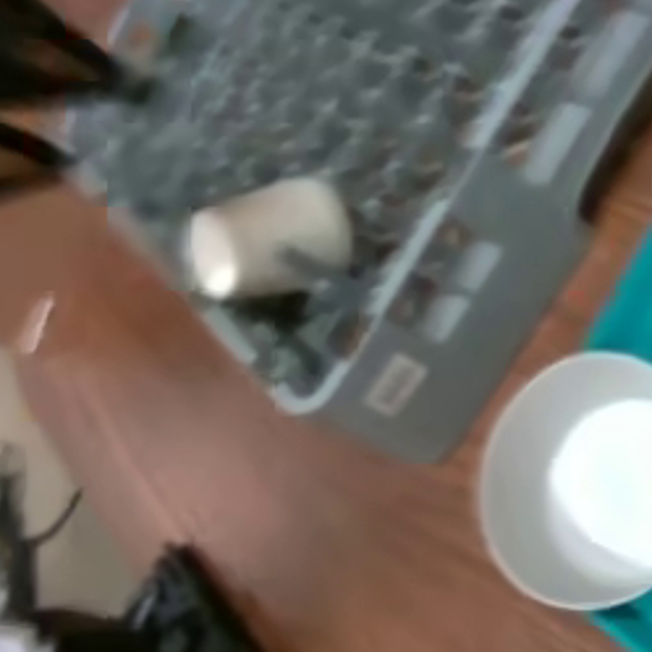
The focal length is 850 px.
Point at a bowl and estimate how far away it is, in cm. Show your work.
Location: (595, 480)
Edge pixels: (597, 354), (597, 608)
Apparent span = 608 - 354 = 254 px
True span ≈ 11.9 cm
Depth = focal length × true span / apparent span = 850 × 11.9 / 254 = 39.8 cm
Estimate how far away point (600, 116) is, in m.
0.441
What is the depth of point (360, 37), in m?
0.633
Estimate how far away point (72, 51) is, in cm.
38.2
